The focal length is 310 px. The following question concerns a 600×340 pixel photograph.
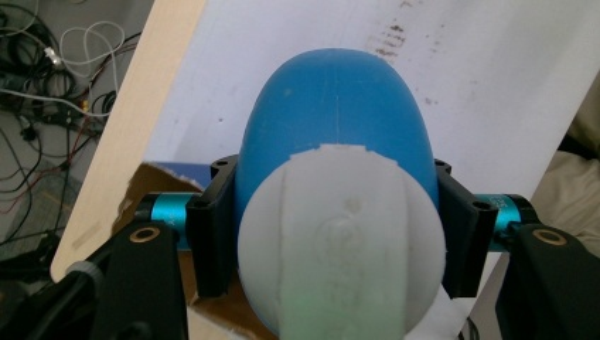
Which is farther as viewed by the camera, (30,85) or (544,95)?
(30,85)

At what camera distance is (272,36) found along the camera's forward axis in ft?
1.395

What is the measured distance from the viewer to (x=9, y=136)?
123.3cm

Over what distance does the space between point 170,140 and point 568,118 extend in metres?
0.522

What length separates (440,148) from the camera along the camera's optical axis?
39.3cm

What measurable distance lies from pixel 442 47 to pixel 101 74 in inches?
50.15

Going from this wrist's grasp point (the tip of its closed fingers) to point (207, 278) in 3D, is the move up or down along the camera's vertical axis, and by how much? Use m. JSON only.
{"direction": "down", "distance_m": 0.021}

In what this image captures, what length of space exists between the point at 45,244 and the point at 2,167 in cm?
39.0

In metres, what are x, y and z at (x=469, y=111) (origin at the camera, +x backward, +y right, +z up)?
(-0.387, 0.214, 0.075)

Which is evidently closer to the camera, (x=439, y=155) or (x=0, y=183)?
(x=439, y=155)

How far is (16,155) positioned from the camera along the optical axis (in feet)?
4.045

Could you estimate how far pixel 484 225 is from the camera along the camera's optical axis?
74mm

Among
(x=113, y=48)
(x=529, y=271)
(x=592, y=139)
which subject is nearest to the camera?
(x=529, y=271)

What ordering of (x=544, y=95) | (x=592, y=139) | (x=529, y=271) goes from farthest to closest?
(x=592, y=139) → (x=544, y=95) → (x=529, y=271)

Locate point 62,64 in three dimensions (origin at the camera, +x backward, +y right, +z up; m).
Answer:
(-1.219, -0.950, 0.423)

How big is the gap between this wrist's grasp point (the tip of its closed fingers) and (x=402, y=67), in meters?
0.341

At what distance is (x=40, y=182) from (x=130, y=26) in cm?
72.3

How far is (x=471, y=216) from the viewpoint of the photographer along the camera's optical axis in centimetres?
7.4

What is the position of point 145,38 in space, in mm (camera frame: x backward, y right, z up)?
(-476, -242, 204)

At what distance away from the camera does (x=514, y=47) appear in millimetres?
377

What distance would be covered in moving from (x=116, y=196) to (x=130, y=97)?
158 millimetres

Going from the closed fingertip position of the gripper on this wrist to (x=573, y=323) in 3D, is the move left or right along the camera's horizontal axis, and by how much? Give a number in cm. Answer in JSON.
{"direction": "right", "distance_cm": 3.4}

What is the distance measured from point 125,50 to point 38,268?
0.871 metres

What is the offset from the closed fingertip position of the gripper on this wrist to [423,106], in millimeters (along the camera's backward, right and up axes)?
(-282, 150, 89)

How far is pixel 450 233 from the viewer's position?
0.082 metres

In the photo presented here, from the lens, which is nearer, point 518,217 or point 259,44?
point 518,217

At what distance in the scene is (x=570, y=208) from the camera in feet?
1.520
